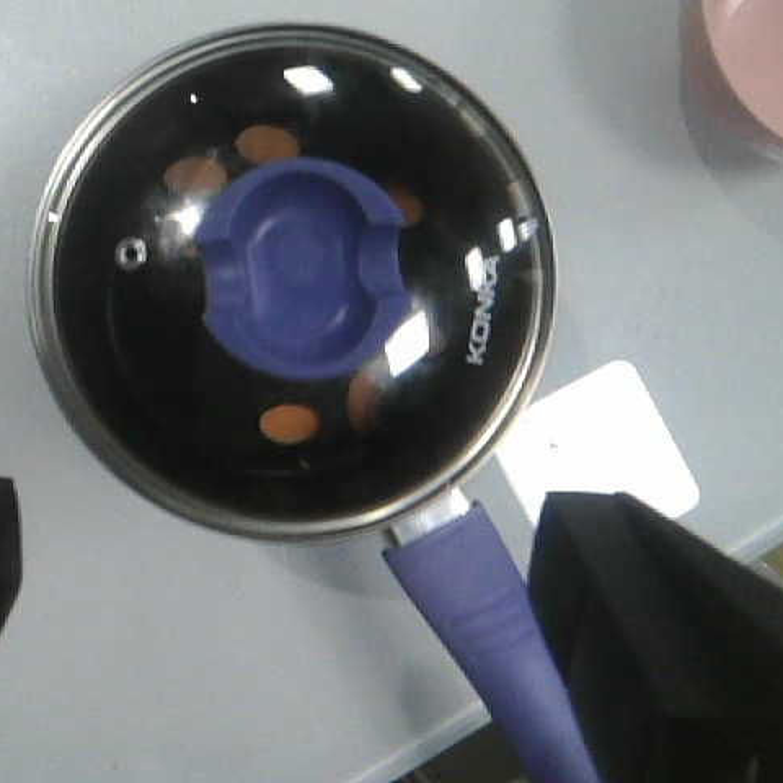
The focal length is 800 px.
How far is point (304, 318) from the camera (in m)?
0.219
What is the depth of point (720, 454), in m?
0.358
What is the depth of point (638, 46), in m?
0.361
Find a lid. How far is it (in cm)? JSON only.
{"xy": [292, 289], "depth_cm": 21.9}
